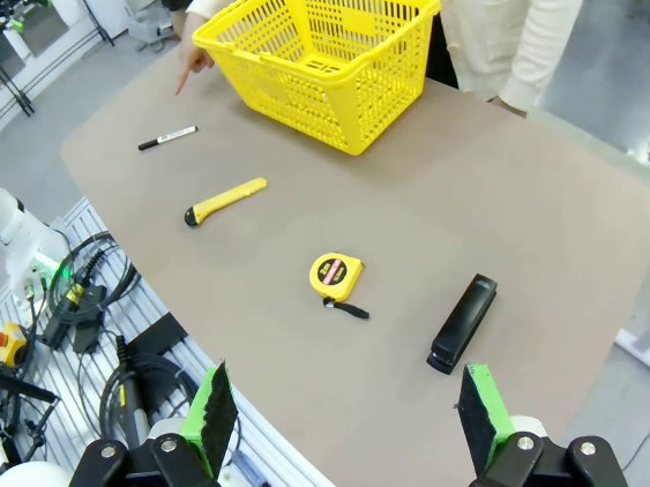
Q: Would getting the basket at pixel (320, 51) to the stapler involve moving it closer to the camera or farther from the camera?
(A) closer (B) farther
A: A
Q: From the camera's view, does the basket at pixel (320, 51) sit to the right or to the left of the stapler?
(A) left (B) right
A: A
Q: In image coordinates, must the stapler move up or down to reach the basket at pixel (320, 51)?
(A) down (B) up
A: B
